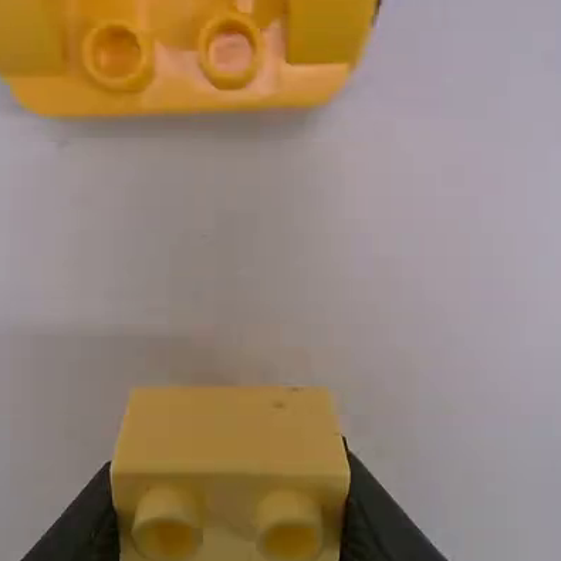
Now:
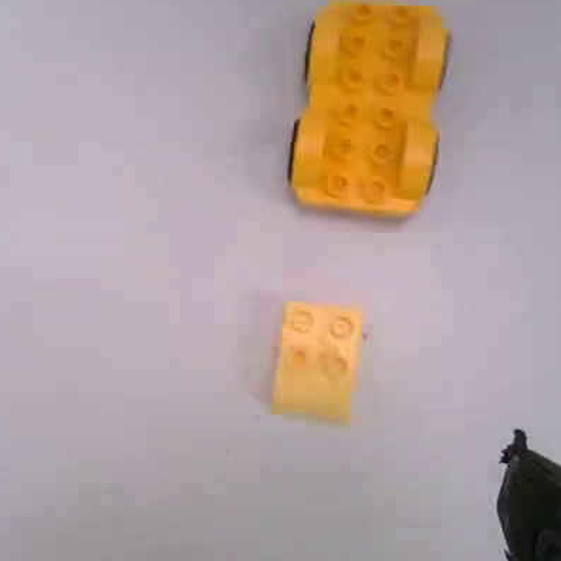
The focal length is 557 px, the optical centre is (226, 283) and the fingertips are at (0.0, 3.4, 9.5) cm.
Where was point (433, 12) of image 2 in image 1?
out of view
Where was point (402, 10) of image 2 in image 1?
out of view
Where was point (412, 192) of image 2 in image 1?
[334, 37]
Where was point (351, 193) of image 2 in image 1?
[162, 74]
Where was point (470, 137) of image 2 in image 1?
out of view
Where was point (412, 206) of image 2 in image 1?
[340, 76]
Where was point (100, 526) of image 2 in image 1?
out of view
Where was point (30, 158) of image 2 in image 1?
out of view
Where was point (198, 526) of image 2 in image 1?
out of view
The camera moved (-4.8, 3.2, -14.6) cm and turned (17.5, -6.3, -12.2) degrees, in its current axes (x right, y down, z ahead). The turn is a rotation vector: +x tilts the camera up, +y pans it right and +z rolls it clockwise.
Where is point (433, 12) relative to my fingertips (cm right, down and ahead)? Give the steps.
Same point in image 1: out of view, so can't triangulate
Depth by eye ≈ 23.7 cm
Right of the camera ≈ 8.9 cm
Down from the camera ≈ -11.7 cm
Offset = (right, down, depth) - fingertips = (8.9, -11.7, 23.7) - (0.0, 3.4, 9.5) = (8.9, -15.1, 14.2) cm
Between the fingers? no
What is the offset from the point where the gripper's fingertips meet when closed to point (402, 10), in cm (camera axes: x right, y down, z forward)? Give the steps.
Same point in image 1: out of view, so can't triangulate
Depth by eye ≈ 23.7 cm
Right of the camera ≈ 7.6 cm
Down from the camera ≈ -11.8 cm
Offset = (right, down, depth) - fingertips = (7.6, -11.8, 23.7) - (0.0, 3.4, 9.5) = (7.6, -15.2, 14.2) cm
Between the fingers? no
